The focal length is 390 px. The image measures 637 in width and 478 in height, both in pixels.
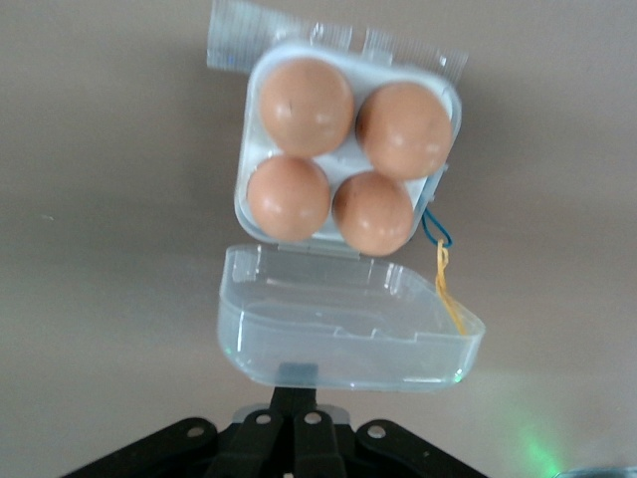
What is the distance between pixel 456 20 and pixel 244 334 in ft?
0.599

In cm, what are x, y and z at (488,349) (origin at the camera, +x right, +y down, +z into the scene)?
(15.7, 10.0, 36.3)

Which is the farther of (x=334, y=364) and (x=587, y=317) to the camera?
(x=587, y=317)

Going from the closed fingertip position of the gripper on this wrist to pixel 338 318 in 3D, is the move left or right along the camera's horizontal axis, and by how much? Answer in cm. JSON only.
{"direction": "right", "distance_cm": 2.0}

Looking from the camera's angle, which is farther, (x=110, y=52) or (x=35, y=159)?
(x=35, y=159)

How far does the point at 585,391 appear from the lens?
0.437m

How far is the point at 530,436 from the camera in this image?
48.7 centimetres

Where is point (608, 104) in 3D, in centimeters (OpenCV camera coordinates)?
(17.3, -8.4, 23.0)

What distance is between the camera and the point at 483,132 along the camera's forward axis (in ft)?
0.759

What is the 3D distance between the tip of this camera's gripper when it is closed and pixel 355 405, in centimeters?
25.2

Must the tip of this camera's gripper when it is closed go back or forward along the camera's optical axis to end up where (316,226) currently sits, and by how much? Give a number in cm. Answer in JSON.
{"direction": "forward", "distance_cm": 3.4}

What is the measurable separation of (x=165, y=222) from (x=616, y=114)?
286mm

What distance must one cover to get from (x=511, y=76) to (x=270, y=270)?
0.576 feet

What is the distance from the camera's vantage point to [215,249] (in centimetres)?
25.5

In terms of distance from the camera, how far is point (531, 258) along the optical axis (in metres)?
0.300

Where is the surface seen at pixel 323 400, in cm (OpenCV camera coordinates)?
(0.2, 15.6, 38.0)

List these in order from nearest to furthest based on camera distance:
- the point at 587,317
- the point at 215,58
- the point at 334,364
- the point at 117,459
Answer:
the point at 117,459 < the point at 334,364 < the point at 215,58 < the point at 587,317

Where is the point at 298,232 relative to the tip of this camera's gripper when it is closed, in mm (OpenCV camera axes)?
(-1, -68, 30)

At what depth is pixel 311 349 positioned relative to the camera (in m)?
0.163

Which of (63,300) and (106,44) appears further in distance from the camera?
(63,300)

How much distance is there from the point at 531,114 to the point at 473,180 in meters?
0.050

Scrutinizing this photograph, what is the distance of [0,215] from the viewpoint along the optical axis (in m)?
0.220

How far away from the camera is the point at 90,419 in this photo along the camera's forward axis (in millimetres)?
344

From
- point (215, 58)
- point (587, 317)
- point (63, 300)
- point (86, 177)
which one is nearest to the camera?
point (215, 58)

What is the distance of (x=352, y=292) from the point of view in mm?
247

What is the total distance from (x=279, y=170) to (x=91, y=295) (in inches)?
6.84

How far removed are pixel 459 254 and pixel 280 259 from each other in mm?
139
